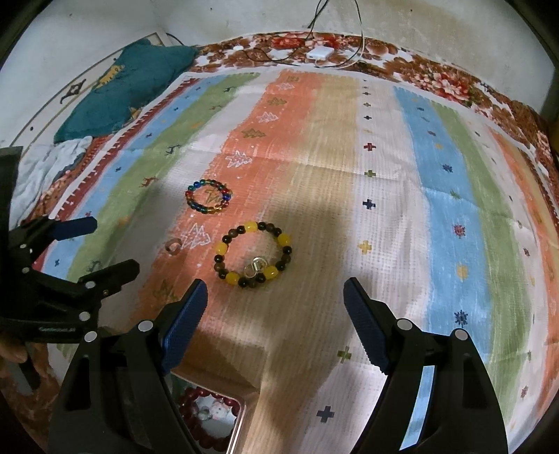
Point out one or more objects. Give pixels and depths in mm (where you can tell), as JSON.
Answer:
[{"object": "yellow bracelet", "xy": [253, 257]}, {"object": "tin", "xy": [241, 416]}, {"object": "soft striped cloth", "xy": [437, 196], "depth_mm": 240}, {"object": "red bracelet", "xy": [196, 395]}]

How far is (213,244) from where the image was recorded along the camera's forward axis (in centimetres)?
23.4

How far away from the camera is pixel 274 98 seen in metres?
0.409

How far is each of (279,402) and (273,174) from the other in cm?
26.6

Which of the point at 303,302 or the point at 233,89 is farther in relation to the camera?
the point at 233,89

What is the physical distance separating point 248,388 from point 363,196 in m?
0.248

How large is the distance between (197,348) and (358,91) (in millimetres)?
577

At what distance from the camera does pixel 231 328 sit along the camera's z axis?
7.29 inches

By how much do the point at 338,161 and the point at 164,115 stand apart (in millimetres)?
461

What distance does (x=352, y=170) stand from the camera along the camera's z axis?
0.277m

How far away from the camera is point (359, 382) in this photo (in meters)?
0.142

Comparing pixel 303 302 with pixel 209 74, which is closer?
pixel 303 302

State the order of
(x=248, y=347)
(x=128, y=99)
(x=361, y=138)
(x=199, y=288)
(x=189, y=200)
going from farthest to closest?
(x=128, y=99)
(x=361, y=138)
(x=189, y=200)
(x=248, y=347)
(x=199, y=288)

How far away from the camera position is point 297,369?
15.9cm

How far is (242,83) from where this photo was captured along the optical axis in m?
0.477

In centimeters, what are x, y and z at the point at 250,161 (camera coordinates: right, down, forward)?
(-4.2, -9.9, 30.3)

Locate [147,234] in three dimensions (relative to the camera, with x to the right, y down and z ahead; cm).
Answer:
(-17.4, 0.7, 24.9)

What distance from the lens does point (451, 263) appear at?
19.3cm
